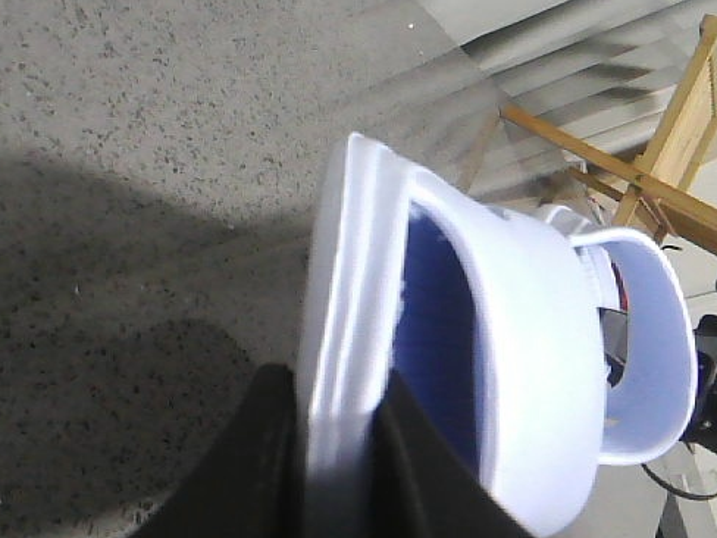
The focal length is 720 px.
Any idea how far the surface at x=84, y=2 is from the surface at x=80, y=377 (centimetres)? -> 13.8 centimetres
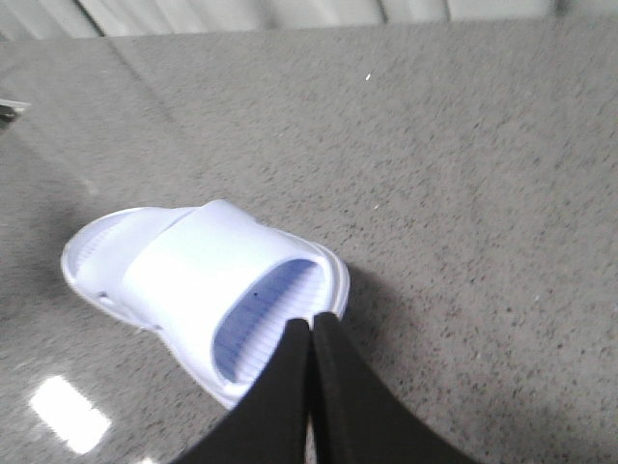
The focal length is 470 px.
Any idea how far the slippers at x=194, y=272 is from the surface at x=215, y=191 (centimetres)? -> 20.1 centimetres
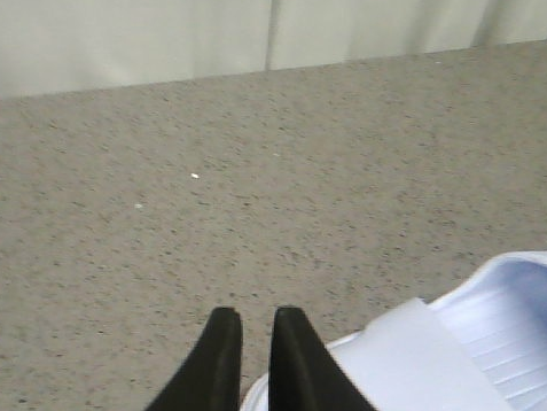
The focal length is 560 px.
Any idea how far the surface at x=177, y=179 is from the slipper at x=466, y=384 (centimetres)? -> 23.5 centimetres
